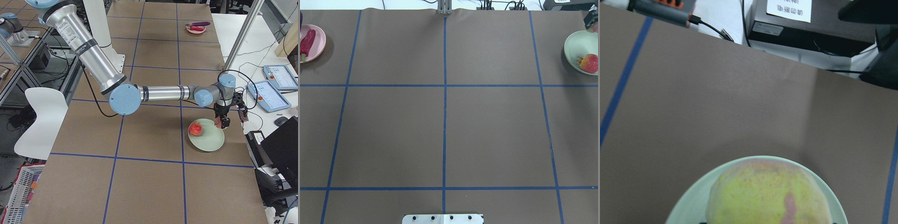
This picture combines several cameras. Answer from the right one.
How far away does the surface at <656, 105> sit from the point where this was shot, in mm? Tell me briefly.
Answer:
In this image, the depth of the surface at <656, 105> is roughly 281 mm.
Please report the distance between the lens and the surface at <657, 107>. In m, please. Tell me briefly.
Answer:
In camera coordinates, the surface at <657, 107> has a depth of 0.281 m.
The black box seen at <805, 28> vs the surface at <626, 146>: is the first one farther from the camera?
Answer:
Yep
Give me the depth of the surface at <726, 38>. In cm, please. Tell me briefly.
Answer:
The surface at <726, 38> has a depth from the camera of 40.9 cm.
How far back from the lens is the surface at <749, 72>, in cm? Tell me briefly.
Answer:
The camera sees the surface at <749, 72> at a depth of 31.0 cm.
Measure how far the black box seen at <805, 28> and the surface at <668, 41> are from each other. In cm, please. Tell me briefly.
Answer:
Between the black box seen at <805, 28> and the surface at <668, 41>, the distance is 23.0 cm.
